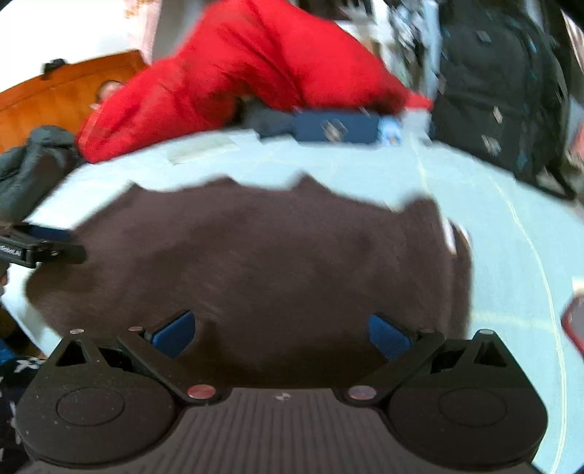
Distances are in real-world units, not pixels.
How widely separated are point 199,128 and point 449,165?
2.457ft

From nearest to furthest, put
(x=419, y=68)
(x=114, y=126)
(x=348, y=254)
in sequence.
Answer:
(x=348, y=254)
(x=114, y=126)
(x=419, y=68)

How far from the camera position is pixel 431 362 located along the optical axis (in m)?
0.071

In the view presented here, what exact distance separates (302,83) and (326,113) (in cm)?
14.3

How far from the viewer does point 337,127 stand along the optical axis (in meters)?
0.533

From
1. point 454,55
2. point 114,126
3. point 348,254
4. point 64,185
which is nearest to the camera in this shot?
point 348,254

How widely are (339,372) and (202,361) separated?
0.267ft

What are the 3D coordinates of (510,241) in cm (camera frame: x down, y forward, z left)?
(-1.1, 24.1, -27.3)

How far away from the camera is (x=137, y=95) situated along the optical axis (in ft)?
2.496

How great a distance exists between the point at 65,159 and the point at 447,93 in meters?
1.260

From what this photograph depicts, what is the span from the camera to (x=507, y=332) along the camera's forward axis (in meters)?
0.159

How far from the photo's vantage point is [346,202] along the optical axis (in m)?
0.269

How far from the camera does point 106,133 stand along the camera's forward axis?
2.580ft

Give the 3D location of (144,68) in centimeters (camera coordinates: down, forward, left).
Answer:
(-118.4, 130.0, 89.9)

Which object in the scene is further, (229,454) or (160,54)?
(160,54)

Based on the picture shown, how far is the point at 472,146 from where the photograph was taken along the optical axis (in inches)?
17.83

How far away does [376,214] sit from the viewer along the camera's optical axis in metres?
0.239

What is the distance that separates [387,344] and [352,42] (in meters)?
0.705

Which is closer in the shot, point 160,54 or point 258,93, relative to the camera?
point 258,93

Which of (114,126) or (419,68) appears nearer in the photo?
(114,126)

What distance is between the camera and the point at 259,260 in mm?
212

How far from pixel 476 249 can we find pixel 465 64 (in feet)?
1.577

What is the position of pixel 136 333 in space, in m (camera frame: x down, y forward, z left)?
(0.029, 0.084, 0.052)
